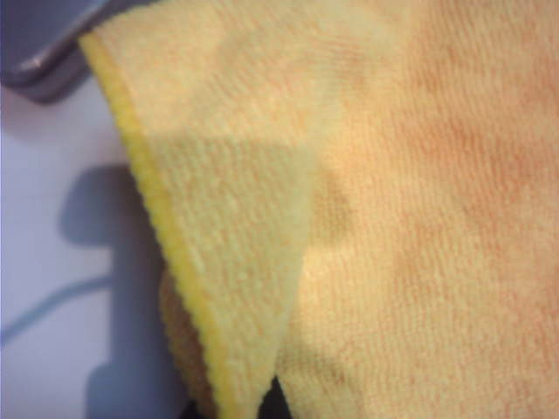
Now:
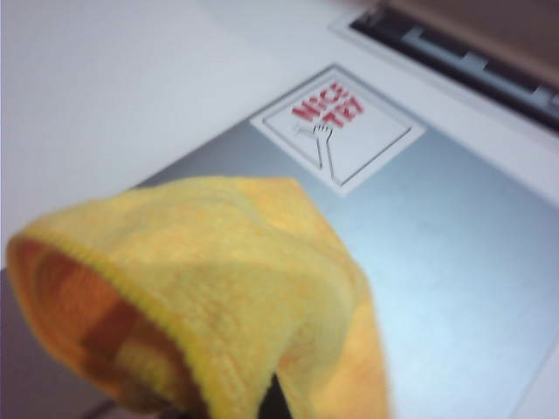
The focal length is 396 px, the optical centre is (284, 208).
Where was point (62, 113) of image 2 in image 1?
out of view
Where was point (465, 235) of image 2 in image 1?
out of view
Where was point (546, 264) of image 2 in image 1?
out of view
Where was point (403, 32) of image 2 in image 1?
out of view
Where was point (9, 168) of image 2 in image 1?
out of view
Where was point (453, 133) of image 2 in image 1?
out of view
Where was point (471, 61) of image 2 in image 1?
out of view
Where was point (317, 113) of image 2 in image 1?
out of view
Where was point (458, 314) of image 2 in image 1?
out of view
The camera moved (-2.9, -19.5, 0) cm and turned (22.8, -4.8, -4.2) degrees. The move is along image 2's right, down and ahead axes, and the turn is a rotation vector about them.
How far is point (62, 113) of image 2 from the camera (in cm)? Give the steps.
In image 1: out of view, so can't triangulate
Depth ≈ 30.5 cm
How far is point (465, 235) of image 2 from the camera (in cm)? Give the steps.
In image 1: out of view, so can't triangulate
Depth ≈ 23.5 cm
